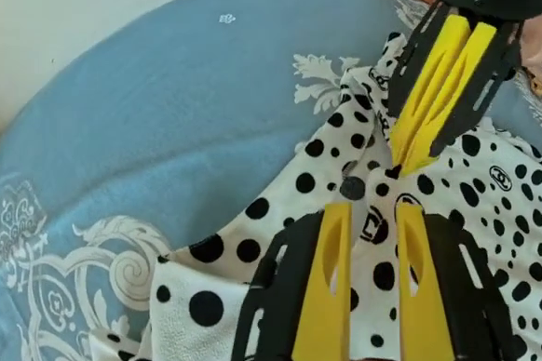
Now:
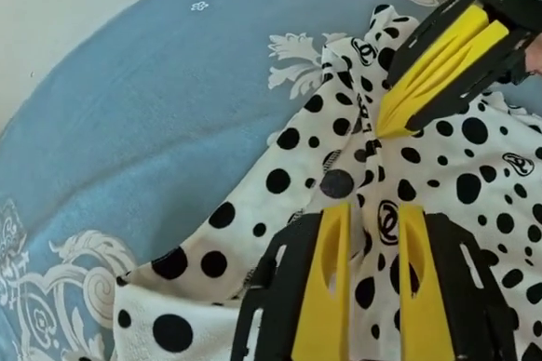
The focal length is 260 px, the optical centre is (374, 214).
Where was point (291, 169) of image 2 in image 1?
[316, 174]
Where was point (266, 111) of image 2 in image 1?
[294, 123]
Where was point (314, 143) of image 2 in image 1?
[335, 153]
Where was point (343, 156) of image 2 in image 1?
[358, 166]
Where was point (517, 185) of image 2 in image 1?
[503, 198]
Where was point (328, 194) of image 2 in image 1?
[346, 197]
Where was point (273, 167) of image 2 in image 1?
[301, 170]
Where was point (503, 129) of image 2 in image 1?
[493, 146]
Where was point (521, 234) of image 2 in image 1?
[507, 240]
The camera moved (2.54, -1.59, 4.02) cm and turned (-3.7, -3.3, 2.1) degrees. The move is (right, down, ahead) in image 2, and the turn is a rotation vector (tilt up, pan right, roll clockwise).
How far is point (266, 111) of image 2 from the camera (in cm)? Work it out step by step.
Same point in image 1: (294, 123)
Lens distortion: too large to triangulate
Estimated depth ≈ 22.2 cm
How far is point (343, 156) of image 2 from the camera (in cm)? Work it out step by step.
Same point in image 1: (358, 166)
Lens distortion: small
Corrected for the turn = (358, 166) rotated by (3.7, 3.3, -2.1) degrees = (371, 149)
Shift in x = 371 - 343 = 28 px
Pixels from centre = 371 - 374 = -3 px
Depth = (focal length × move right - pixels from centre × move ahead) / shift = (260 × 2.54 - (-3) × 4.02) / 28 = (660.4 - (-12.06)) / 28 = 672.46 / 28 = 24.0 cm
